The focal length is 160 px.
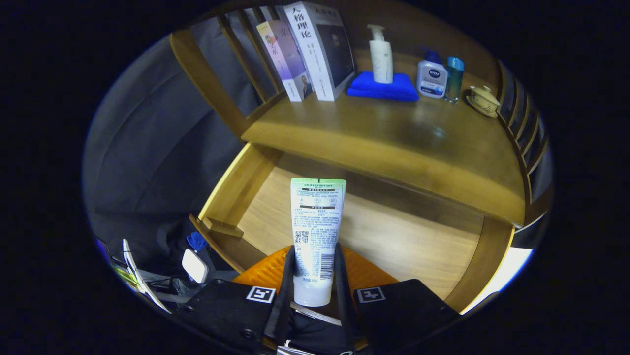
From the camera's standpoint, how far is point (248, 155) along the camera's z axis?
28.0 cm

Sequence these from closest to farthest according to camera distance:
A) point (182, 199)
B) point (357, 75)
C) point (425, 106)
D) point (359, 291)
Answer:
point (359, 291)
point (425, 106)
point (357, 75)
point (182, 199)

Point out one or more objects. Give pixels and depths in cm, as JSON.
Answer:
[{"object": "blue cloth", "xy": [384, 88], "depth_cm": 23.2}, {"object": "drawer", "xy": [394, 231], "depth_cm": 23.9}]

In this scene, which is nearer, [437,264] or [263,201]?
[437,264]

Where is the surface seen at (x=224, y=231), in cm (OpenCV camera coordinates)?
(-17.2, 9.9, 24.8)

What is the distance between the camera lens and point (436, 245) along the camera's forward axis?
0.659ft

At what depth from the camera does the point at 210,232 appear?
0.205 m

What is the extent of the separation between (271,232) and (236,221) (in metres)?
0.087

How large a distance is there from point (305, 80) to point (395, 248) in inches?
15.48

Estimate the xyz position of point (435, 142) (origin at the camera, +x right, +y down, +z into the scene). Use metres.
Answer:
(0.165, -0.067, 0.177)

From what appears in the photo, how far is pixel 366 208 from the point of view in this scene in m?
0.273

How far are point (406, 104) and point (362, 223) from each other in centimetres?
26.1

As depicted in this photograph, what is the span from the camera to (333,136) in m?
0.220

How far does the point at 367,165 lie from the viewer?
0.605 ft

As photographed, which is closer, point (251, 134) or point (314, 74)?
point (314, 74)

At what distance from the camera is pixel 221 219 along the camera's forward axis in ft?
0.861

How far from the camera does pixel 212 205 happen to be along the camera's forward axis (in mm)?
236

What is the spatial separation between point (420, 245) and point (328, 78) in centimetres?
35.6
